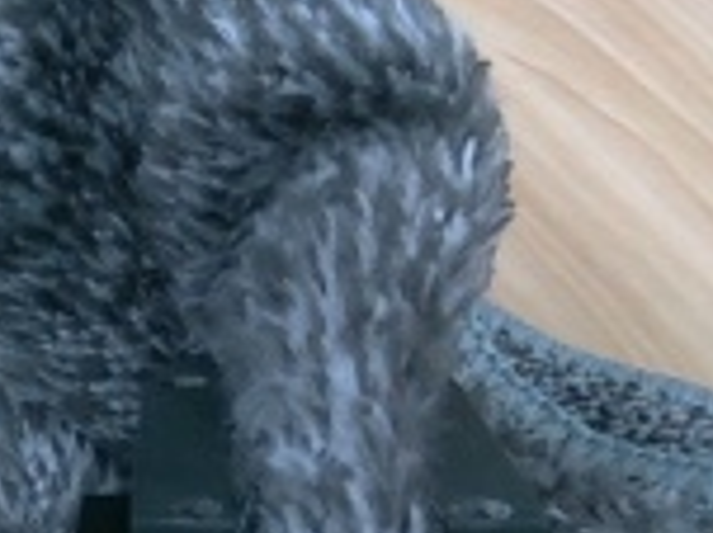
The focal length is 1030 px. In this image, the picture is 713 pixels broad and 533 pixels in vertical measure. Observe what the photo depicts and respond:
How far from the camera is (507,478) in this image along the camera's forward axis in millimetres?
84

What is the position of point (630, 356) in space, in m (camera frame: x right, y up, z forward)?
(0.064, -0.022, 0.254)

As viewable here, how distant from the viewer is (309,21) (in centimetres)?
9.0

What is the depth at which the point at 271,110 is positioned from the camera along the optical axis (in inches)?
3.57

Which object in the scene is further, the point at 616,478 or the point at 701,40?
the point at 701,40

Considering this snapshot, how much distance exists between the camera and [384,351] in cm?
8.4

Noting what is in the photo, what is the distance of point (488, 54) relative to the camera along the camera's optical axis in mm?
305

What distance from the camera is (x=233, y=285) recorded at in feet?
0.304

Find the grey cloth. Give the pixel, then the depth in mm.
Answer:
(252, 172), 93 mm

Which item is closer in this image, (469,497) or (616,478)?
(469,497)

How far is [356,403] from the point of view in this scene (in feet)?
0.267

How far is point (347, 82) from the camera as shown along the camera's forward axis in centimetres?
9.0

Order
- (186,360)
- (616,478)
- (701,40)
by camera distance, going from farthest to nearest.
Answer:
(701,40) > (616,478) > (186,360)

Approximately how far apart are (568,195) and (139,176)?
0.196 meters

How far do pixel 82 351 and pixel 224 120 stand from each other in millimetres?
31

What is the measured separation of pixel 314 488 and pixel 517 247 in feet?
0.645

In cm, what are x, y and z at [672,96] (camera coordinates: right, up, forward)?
(8.4, 4.5, 30.1)

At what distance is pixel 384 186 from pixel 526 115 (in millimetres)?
211
